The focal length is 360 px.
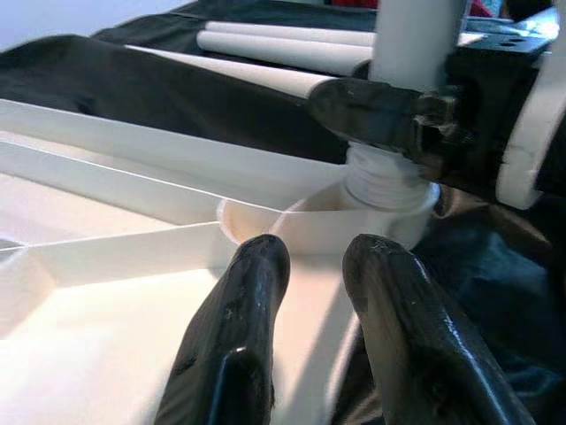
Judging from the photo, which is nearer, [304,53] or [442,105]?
[442,105]

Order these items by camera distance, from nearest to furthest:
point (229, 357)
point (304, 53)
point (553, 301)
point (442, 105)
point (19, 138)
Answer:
point (229, 357)
point (442, 105)
point (553, 301)
point (19, 138)
point (304, 53)

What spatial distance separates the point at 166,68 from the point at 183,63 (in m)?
0.018

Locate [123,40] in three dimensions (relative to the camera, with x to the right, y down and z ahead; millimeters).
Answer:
(-241, -253, 528)

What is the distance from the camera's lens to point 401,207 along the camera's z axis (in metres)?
0.191

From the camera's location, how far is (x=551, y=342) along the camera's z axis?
158 mm

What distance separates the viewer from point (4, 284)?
0.163m

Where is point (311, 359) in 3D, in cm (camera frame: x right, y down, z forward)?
(1.0, 5.9, 14.4)

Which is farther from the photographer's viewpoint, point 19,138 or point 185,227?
point 19,138

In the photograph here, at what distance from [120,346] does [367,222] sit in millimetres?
132

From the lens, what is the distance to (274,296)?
81 millimetres

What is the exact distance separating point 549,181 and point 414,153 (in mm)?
47

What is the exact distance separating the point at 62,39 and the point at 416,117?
1.594 ft

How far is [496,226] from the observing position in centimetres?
21.0

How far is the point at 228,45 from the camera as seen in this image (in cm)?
46.9

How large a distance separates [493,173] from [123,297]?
17.3 centimetres

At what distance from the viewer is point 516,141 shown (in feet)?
0.399

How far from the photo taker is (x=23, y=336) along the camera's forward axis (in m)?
0.159

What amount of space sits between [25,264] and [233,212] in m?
0.103

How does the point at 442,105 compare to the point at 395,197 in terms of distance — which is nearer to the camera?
the point at 442,105

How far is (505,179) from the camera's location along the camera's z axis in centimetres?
12.9

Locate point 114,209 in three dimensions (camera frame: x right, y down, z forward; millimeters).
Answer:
(-109, -1, 227)

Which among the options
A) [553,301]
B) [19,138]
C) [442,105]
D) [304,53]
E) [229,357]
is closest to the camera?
[229,357]
